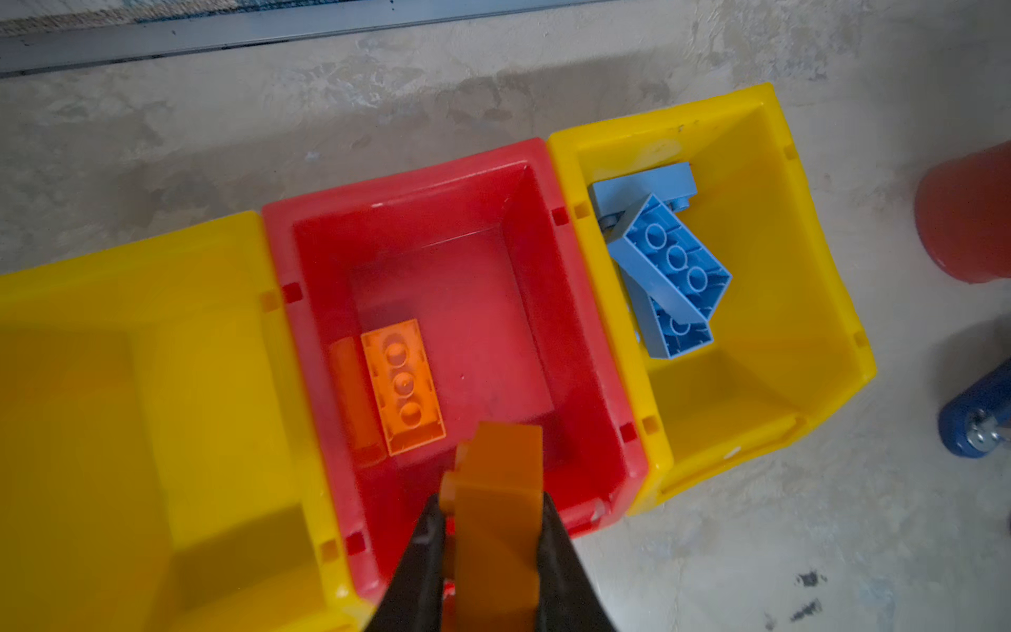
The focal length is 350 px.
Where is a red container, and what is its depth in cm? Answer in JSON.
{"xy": [447, 244], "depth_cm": 22.1}
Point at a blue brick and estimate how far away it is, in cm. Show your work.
Pixel: (654, 248)
Edges: (643, 288), (695, 237)
Apparent size = √((695 - 643)² + (288 - 237)²) = 73 px
Physical size ≈ 3.8 cm
Depth = focal length · physical size / apparent size = 350 · 3.8 / 73 = 18.2 cm
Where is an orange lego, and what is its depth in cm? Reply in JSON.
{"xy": [395, 349], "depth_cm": 19.9}
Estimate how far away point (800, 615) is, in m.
0.228
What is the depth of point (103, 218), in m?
0.202
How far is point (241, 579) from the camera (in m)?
0.188
